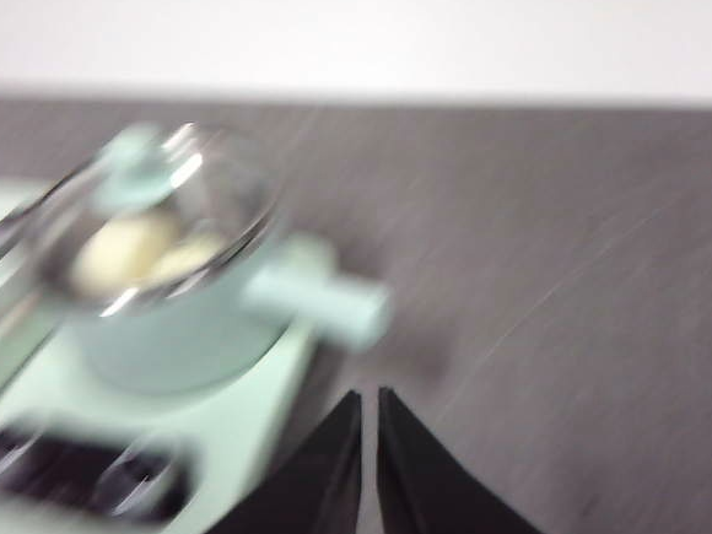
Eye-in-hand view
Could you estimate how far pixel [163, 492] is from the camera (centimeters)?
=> 29.0
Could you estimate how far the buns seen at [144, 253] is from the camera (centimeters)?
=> 36.0
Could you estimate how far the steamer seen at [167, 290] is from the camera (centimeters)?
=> 30.1
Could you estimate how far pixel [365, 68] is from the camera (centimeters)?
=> 75.3
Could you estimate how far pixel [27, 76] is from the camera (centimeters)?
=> 87.6
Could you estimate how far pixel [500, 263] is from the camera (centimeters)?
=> 50.5
